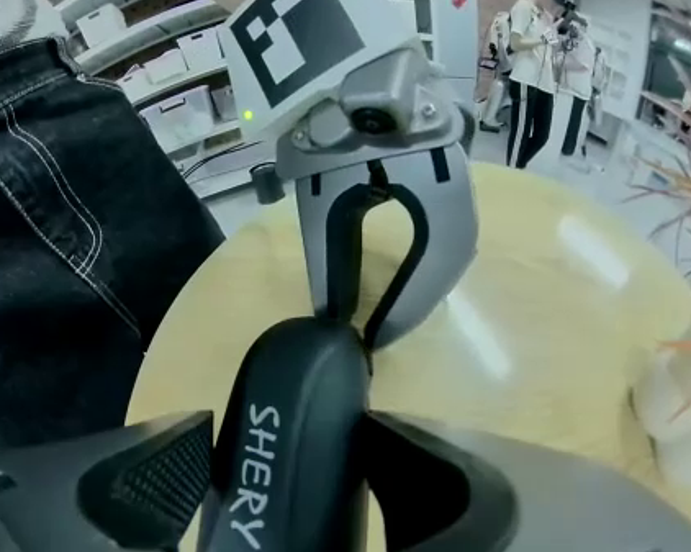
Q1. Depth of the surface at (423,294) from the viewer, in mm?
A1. 119 millimeters

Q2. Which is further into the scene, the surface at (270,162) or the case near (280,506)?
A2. The surface at (270,162)

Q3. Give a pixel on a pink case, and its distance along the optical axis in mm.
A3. Not in this picture

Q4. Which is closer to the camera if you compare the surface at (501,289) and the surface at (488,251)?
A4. The surface at (501,289)

